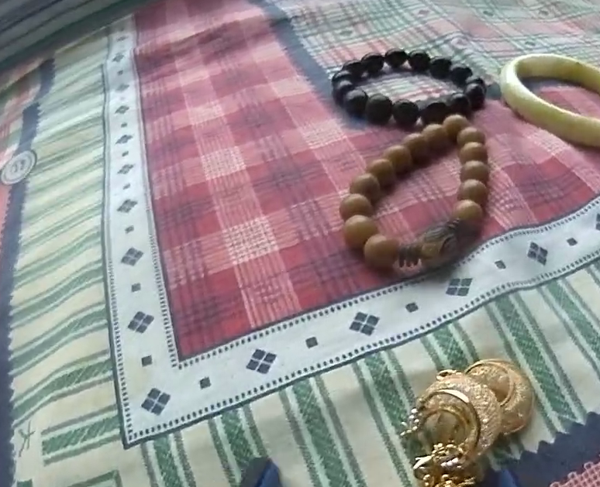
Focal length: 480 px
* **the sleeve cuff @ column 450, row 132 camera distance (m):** Sleeve cuff not visible
